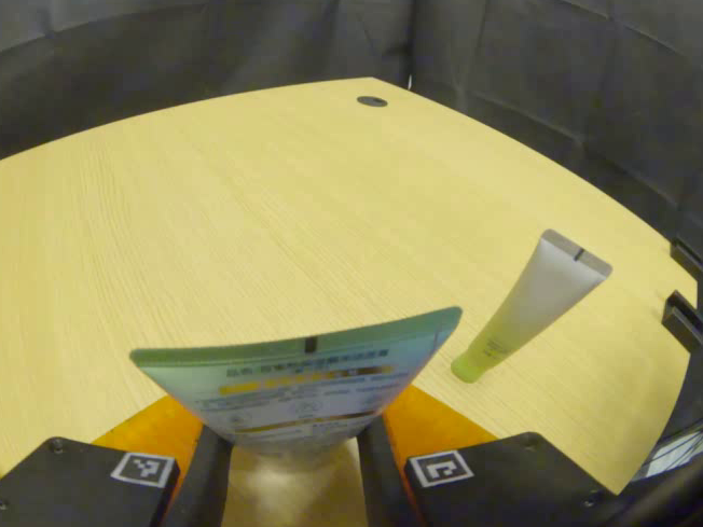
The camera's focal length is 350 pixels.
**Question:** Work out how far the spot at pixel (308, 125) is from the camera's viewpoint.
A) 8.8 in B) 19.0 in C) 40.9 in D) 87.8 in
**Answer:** B

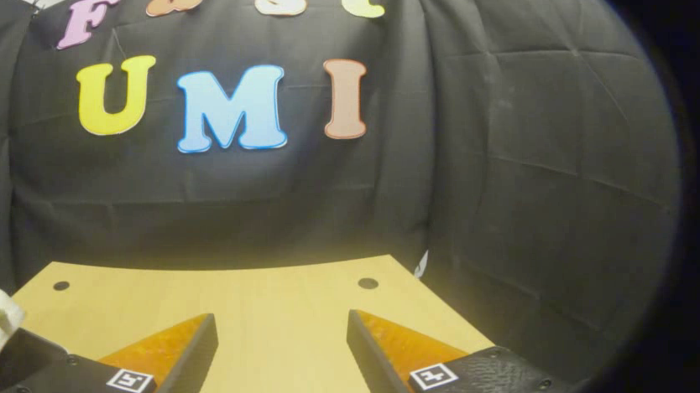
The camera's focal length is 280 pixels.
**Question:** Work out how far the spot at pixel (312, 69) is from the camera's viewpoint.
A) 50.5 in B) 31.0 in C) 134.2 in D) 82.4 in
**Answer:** B

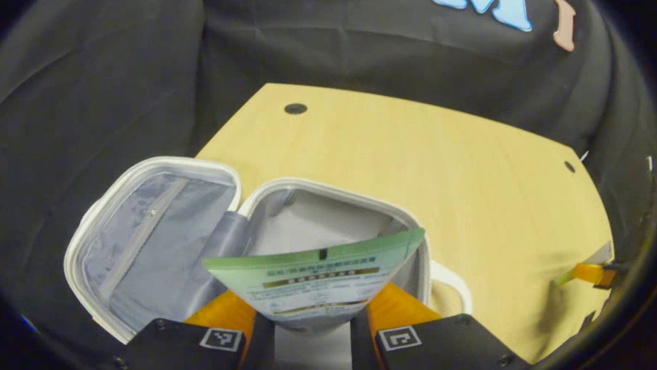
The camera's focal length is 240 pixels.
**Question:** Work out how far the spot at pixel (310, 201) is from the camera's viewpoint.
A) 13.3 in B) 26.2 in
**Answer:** A

